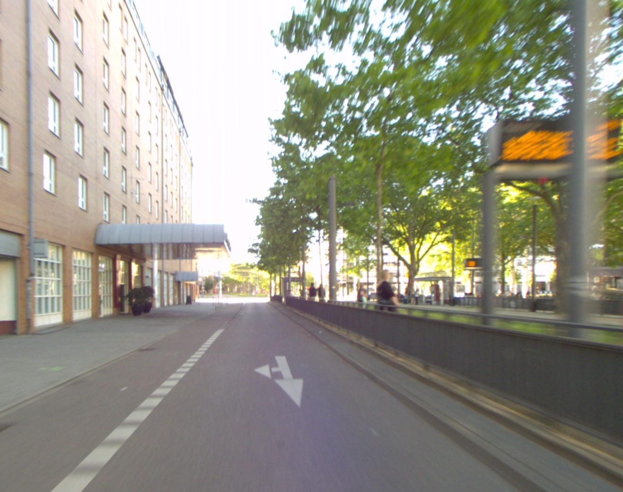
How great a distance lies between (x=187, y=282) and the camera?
2381 inches

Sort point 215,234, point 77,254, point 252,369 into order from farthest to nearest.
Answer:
point 215,234 → point 77,254 → point 252,369

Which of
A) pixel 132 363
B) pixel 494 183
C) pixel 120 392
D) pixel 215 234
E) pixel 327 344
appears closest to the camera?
pixel 494 183

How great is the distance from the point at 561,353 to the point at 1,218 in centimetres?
1643

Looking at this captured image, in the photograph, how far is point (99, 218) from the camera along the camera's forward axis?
23.8 metres

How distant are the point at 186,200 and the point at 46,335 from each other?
45.8 meters

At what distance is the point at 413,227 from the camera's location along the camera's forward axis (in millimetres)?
47684

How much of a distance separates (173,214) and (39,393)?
44270mm

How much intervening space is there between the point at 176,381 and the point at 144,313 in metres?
23.8

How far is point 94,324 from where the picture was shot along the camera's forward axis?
1955cm

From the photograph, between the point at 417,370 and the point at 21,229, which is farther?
the point at 21,229

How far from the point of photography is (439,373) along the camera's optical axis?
6.18 m

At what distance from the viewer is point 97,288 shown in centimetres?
2303

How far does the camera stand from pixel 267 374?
8.57m

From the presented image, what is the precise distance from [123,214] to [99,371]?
2190cm

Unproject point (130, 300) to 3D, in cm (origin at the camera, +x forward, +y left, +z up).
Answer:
(3028, 1360, -401)

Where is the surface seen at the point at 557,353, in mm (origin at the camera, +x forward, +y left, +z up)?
(3859, -2061, -930)

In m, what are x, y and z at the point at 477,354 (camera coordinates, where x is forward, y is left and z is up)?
(5.28, -1.94, -1.31)

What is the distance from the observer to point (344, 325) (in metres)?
12.8

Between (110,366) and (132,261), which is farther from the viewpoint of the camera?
(132,261)

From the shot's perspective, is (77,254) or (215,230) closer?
(77,254)

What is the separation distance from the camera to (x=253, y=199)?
70.5ft

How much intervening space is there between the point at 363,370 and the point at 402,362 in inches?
38.1
